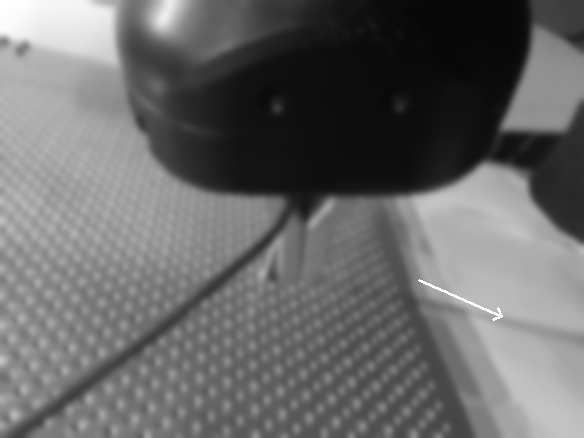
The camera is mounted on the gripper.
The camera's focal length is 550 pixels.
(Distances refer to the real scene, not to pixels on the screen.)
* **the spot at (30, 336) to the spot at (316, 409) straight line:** 0.210 m
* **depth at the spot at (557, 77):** 1.125 m
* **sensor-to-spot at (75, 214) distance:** 0.506 m
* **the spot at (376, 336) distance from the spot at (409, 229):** 0.220 m
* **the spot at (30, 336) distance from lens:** 0.375 m
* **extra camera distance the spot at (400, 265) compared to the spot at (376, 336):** 0.112 m
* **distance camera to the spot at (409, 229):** 0.676 m
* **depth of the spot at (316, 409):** 0.402 m
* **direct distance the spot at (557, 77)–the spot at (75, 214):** 0.985 m
